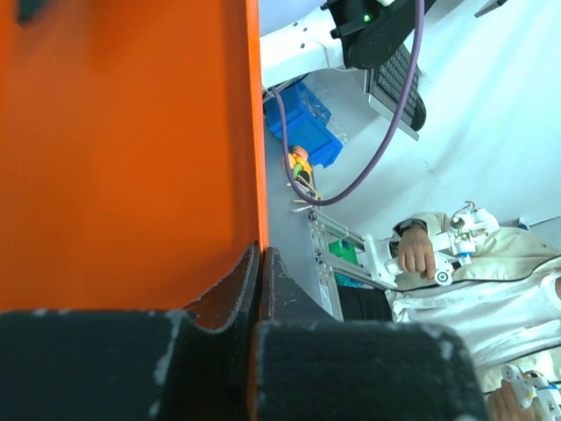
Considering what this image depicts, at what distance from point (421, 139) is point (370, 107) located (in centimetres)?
29.3

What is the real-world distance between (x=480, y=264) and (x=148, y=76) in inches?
38.97

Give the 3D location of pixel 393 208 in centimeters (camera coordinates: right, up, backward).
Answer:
(52.8, 2.1, -159.0)

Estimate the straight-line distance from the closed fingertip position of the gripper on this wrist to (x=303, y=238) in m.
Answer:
0.693

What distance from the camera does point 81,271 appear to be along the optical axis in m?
0.162

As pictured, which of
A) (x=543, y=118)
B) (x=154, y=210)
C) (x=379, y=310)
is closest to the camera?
(x=154, y=210)

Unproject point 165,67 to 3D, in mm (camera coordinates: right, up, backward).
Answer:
(-53, 68, -159)

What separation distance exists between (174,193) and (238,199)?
0.098ft

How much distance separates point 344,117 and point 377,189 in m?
0.469

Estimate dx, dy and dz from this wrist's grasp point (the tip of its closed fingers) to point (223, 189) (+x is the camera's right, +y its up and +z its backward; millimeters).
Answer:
(-19, 28, -4)

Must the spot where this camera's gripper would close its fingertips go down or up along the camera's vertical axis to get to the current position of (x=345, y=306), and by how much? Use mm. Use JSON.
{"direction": "down", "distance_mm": 219}

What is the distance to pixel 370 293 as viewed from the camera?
3.310ft

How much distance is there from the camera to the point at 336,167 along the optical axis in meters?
1.315

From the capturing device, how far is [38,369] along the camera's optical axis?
31 mm

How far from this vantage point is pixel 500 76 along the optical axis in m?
1.035

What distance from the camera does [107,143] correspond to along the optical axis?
0.162 meters

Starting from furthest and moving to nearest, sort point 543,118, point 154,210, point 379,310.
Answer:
point 543,118, point 379,310, point 154,210

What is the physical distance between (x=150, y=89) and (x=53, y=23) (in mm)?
68

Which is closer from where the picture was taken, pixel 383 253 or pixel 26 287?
pixel 26 287

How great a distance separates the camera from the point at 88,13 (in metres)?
0.169

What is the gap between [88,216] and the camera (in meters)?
0.162

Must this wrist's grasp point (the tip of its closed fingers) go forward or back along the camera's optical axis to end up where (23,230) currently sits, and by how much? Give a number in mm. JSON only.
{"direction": "forward", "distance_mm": 19}

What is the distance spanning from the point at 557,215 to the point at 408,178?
3.065 feet

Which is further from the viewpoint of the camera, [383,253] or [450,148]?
[450,148]

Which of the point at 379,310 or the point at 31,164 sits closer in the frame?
the point at 31,164

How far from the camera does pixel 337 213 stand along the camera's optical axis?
5.199 feet

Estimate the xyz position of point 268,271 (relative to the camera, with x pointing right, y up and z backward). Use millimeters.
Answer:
(-3, -19, -110)
